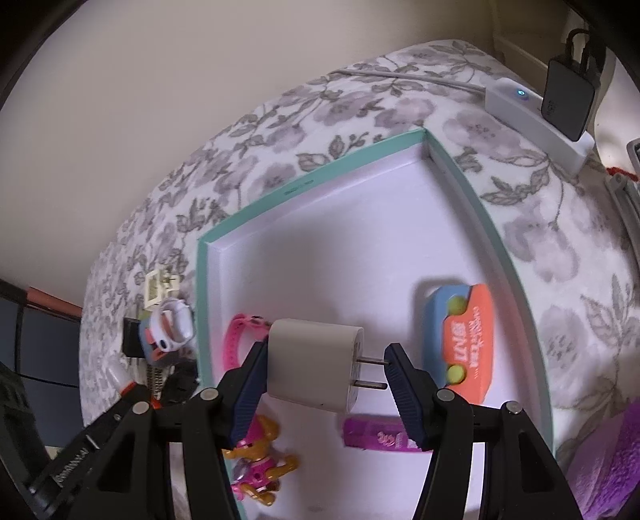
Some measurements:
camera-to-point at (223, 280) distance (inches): 9
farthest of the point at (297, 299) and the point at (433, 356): point at (297, 299)
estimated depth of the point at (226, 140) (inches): 13
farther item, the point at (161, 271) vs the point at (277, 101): point at (277, 101)
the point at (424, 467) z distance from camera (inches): 4
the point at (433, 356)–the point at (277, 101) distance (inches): 15
